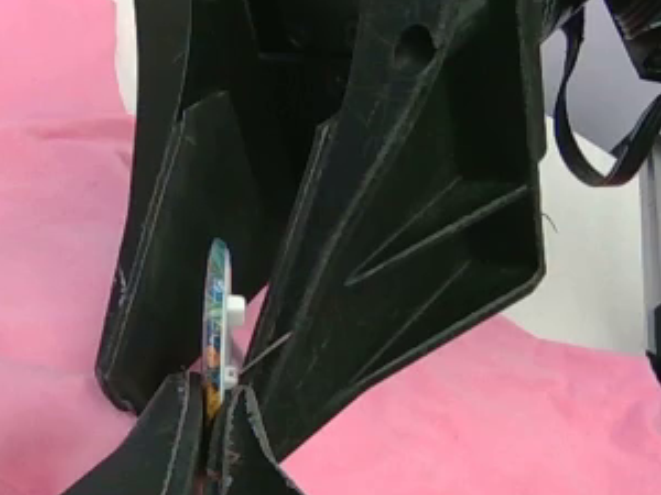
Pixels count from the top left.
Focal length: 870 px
How do point (611, 397) and point (331, 234) compare, which is closer to the camera?
Point (331, 234)

How far does point (1, 104) sit from point (503, 150)? Answer in centimetres. Round it.
33cm

Give me the depth of point (1, 104). Answer in centimetres. Round it.
44cm

Work out how far point (320, 14) is from the camera's viewpoint. Answer in centimetres. Round it.
20cm

distance from camera to point (481, 364)? Answer in centimetres. Round it.
50cm

